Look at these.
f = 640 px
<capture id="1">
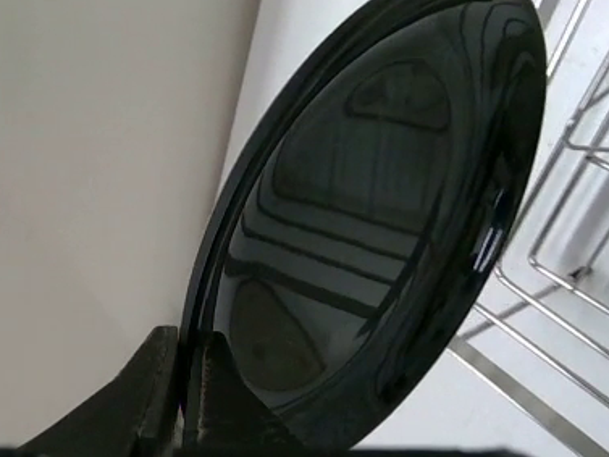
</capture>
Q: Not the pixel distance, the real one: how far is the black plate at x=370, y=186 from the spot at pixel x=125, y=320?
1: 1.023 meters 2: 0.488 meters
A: 2
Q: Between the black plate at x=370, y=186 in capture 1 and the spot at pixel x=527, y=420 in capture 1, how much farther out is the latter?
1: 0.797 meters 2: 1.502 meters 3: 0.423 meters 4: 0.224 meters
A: 4
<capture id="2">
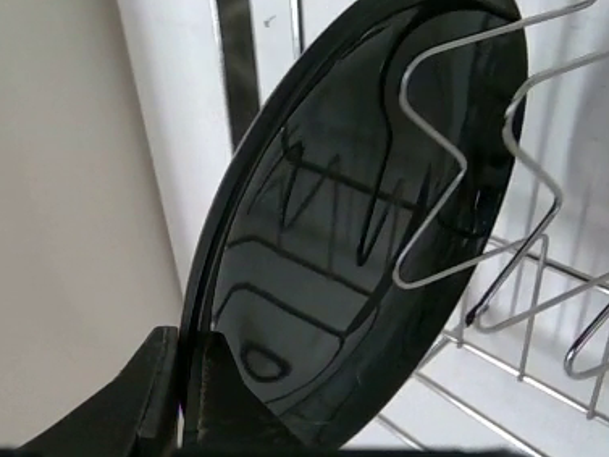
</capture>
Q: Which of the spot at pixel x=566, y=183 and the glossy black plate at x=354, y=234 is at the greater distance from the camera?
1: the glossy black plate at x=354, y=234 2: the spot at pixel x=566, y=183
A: 2
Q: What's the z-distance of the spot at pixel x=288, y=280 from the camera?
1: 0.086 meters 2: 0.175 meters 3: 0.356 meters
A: 2
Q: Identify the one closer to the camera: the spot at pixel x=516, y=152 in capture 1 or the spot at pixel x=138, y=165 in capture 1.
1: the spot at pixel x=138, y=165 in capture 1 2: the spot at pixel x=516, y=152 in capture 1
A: 2
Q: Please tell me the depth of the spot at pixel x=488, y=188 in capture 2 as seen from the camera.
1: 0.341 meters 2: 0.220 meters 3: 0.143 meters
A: 2
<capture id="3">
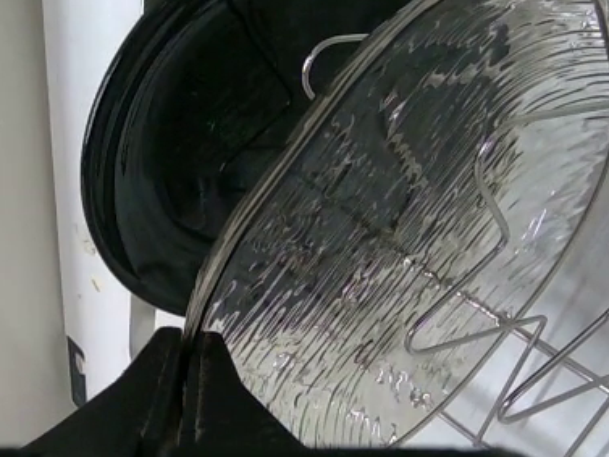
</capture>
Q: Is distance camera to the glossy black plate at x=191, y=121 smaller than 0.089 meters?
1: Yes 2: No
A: 2
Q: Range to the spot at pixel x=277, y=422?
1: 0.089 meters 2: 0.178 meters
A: 1
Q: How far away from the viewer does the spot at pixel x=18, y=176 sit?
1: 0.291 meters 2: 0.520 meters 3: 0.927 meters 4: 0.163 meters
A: 2
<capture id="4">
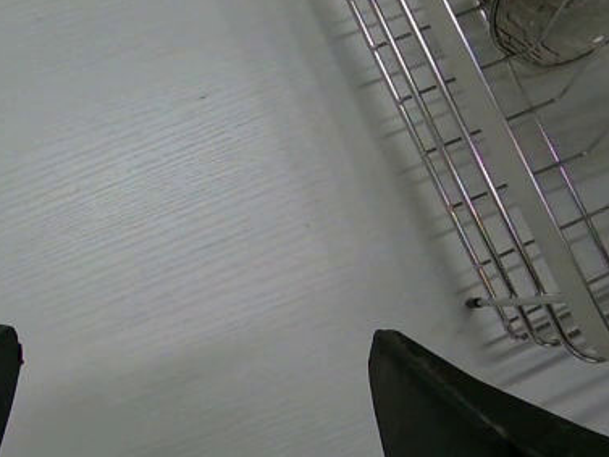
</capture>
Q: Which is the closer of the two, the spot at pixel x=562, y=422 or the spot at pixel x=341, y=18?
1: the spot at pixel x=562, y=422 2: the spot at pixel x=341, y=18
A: 1
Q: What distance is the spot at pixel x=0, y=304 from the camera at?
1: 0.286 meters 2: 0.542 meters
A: 1
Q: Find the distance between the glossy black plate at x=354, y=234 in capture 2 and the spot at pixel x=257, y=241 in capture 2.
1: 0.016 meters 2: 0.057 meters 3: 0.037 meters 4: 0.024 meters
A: 3
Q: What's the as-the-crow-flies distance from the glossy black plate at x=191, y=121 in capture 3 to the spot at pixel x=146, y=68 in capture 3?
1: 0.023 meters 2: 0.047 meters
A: 1
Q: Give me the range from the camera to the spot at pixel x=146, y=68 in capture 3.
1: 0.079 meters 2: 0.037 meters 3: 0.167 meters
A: 3
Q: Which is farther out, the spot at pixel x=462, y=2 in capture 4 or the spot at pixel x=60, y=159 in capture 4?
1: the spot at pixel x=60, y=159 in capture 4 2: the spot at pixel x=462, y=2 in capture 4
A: 2
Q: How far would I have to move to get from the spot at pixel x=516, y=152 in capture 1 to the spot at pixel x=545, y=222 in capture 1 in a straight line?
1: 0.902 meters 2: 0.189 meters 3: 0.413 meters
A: 2
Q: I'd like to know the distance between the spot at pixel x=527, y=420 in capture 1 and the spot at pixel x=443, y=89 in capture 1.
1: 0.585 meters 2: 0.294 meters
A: 2
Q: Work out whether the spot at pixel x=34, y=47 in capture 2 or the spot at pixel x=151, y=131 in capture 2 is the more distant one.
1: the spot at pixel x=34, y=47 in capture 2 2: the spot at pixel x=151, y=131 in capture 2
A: 2
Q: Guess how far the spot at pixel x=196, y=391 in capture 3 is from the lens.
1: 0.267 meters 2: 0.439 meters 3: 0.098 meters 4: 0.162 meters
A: 3
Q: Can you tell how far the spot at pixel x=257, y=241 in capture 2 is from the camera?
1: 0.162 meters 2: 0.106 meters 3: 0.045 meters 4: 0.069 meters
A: 1
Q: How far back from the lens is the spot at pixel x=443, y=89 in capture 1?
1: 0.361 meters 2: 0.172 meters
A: 2
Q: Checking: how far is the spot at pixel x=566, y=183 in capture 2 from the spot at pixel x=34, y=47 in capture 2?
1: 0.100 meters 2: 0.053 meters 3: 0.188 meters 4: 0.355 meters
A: 4
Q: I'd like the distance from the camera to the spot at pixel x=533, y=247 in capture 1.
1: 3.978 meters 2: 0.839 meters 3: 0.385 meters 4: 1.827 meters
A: 3
